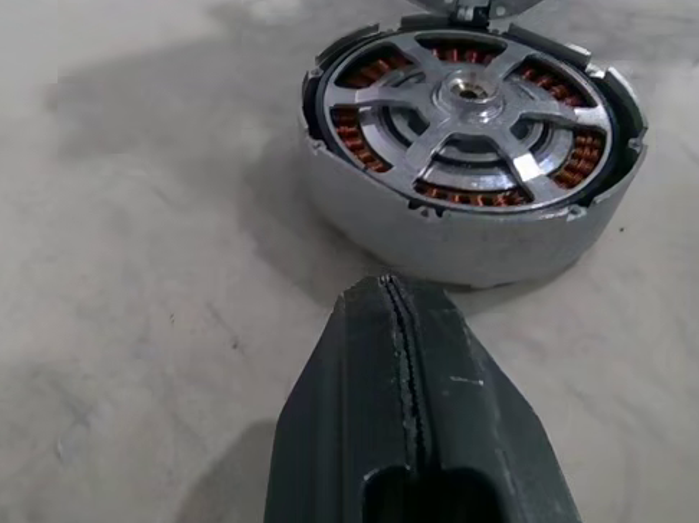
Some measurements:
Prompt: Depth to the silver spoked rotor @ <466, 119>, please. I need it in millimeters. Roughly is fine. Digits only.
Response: 135

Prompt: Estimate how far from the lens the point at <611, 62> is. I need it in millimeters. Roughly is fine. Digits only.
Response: 203

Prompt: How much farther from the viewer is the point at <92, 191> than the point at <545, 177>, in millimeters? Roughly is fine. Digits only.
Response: 28

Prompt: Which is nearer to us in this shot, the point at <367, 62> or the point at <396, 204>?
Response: point at <396, 204>

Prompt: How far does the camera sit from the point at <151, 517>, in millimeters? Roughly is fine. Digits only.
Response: 102

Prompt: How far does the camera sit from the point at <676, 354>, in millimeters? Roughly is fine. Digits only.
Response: 126

